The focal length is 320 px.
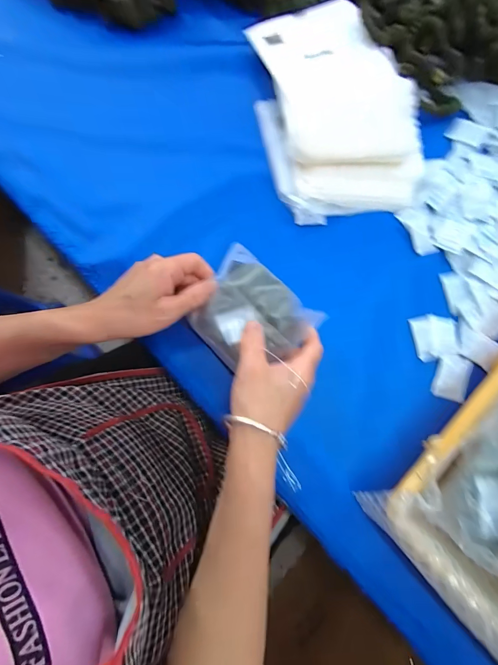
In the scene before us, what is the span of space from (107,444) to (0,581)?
15.7 centimetres

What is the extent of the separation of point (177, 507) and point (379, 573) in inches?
8.72

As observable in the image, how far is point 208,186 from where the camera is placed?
0.405 meters

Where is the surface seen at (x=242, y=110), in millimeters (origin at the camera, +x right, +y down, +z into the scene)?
(-3, -283, 418)

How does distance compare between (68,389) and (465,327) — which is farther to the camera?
(68,389)

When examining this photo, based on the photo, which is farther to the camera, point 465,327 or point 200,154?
point 200,154

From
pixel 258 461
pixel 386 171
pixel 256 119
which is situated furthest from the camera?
pixel 256 119

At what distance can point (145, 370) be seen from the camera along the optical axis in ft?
1.627

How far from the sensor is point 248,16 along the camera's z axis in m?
0.460

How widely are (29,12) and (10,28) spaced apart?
3.8 cm

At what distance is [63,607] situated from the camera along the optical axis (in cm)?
22.7

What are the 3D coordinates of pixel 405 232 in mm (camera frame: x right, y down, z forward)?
(189, -118, 368)

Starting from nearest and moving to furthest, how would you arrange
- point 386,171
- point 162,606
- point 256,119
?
point 162,606, point 386,171, point 256,119

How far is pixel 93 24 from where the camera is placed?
46.2 centimetres

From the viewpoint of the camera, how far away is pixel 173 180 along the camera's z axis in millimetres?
406

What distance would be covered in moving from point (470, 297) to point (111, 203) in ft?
1.405

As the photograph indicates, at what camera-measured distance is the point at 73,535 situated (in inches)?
10.35

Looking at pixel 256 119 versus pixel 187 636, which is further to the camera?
pixel 256 119

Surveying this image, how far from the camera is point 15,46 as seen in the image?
443 mm

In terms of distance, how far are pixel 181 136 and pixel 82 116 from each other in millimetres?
124

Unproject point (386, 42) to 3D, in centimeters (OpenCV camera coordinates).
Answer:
(18.8, -38.3, 41.6)

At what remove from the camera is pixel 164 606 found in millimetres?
332
